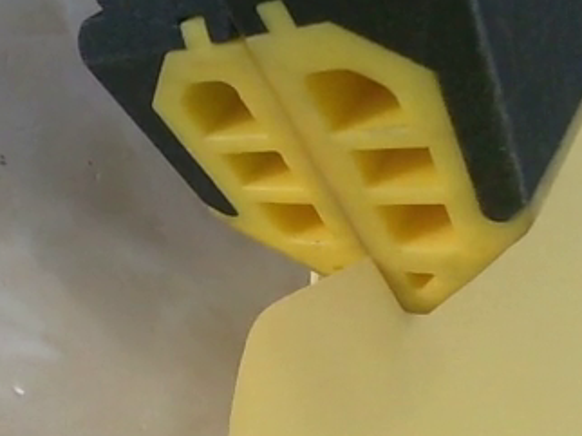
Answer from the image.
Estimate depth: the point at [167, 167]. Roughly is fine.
Looking through the camera, the point at [167, 167] is about 16 centimetres away.
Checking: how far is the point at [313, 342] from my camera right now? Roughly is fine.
Measured from the camera, the point at [313, 342] is 12 centimetres away.
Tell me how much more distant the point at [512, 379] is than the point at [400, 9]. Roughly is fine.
Measured from the camera, the point at [512, 379] sits behind the point at [400, 9] by 8 centimetres.
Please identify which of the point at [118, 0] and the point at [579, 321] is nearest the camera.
When the point at [118, 0] and the point at [579, 321] are compared by distance to the camera, the closer is the point at [118, 0].
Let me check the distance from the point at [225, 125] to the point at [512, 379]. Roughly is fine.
The point at [225, 125] and the point at [512, 379] are 8 centimetres apart.
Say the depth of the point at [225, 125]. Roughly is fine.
Looking through the camera, the point at [225, 125] is about 10 centimetres away.
